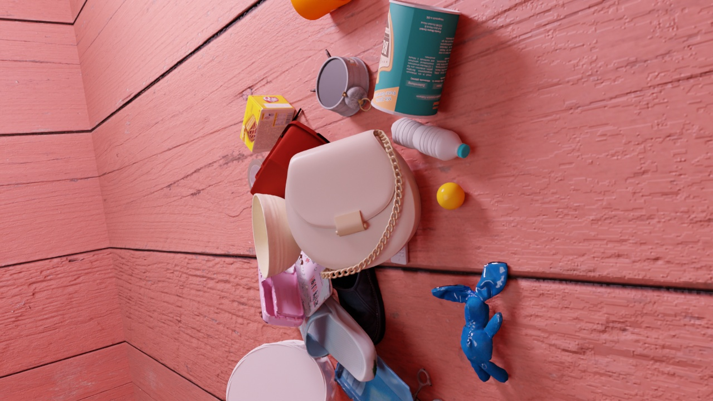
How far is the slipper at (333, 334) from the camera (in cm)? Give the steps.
Opposite edges: (311, 315), (372, 379)
Actual span across the line of sight ≈ 15.7 cm
Span in pixels = √((372 − 311)² + (379 − 315)²) = 88 px
Focal length ≈ 510 px
Depth = focal length × actual span / span in pixels = 510 × 15.7 / 88 = 91.0 cm
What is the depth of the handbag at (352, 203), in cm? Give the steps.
Opposite edges: (289, 227), (417, 185)
Actual span across the line of sight ≈ 21.9 cm
Span in pixels = √((417 − 289)² + (227 − 185)²) = 135 px
Depth = focal length × actual span / span in pixels = 510 × 21.9 / 135 = 82.7 cm
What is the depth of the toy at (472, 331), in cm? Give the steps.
Opposite edges: (486, 264), (486, 381)
Actual span across the line of sight ≈ 16.7 cm
Span in pixels = 381 − 264 = 117 px
Depth = focal length × actual span / span in pixels = 510 × 16.7 / 117 = 72.8 cm
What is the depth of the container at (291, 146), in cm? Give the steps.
Opposite edges: (308, 126), (252, 194)
Actual span across the line of sight ≈ 17.1 cm
Span in pixels = √((308 − 252)² + (194 − 126)²) = 88 px
Depth = focal length × actual span / span in pixels = 510 × 17.1 / 88 = 99.1 cm
